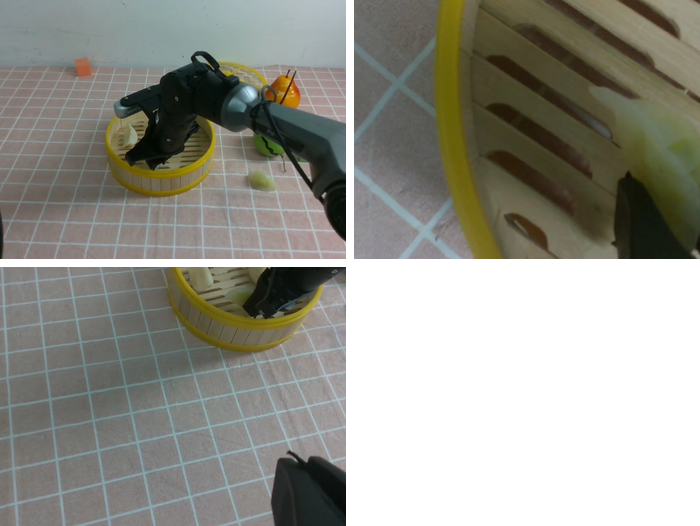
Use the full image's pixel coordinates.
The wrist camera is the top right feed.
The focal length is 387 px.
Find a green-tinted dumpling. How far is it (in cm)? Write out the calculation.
Location: (665, 152)
Opposite edges: (631, 174), (695, 128)
Apparent size = √((695 − 631)² + (174 − 128)²) = 79 px
Real size ≈ 2.3 cm
Depth = focal length × real size / apparent size = 387 × 2.3 / 79 = 11.3 cm
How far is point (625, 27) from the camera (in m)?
0.13
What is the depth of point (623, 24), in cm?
13.0
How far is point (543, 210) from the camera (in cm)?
13.0
